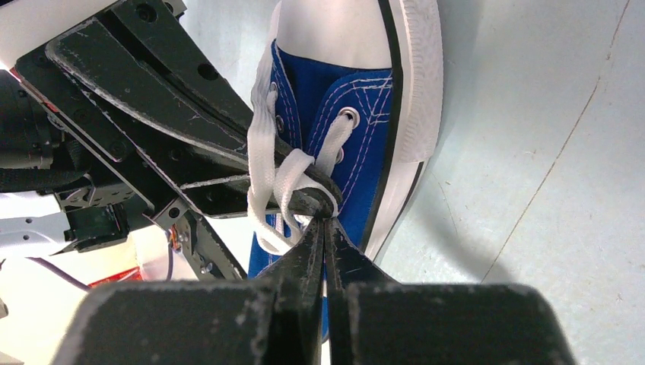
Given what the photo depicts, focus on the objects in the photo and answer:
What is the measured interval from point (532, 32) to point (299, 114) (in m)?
0.10

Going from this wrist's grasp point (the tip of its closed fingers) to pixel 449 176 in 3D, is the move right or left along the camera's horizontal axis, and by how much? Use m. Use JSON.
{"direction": "right", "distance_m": 0.059}

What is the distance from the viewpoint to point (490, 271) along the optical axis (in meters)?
0.15

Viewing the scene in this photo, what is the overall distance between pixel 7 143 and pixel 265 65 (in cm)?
14.3

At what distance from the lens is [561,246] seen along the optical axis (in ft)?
0.41

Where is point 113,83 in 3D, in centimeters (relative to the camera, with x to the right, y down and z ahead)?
(-8.2, -3.8, 12.5)

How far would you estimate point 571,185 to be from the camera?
11.7 cm

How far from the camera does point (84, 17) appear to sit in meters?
0.12

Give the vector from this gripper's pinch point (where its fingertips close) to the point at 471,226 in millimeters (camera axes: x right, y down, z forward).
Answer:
(68, 2, 1)

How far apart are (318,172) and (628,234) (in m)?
0.11

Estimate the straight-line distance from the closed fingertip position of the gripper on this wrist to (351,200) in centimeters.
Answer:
1.7

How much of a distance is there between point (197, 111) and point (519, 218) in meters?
0.14

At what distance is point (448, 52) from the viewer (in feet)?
0.45

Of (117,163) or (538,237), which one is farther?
(117,163)

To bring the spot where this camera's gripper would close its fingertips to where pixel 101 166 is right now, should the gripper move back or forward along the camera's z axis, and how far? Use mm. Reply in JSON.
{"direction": "forward", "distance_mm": 91}

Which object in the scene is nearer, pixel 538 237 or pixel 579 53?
pixel 579 53

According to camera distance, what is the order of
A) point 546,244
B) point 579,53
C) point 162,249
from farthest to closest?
point 162,249 → point 546,244 → point 579,53

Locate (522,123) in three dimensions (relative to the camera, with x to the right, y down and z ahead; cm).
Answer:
(7.5, -2.3, 12.4)

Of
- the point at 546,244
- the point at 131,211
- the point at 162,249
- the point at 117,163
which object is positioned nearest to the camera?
the point at 546,244

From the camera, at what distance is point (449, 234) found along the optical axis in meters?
0.16

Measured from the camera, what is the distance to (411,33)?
12.0cm

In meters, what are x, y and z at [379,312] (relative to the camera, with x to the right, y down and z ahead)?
(0.005, 0.013, 0.032)

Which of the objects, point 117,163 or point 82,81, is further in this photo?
point 117,163

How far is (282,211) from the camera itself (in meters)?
0.14

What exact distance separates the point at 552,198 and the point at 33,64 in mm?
203

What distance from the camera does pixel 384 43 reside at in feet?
0.40
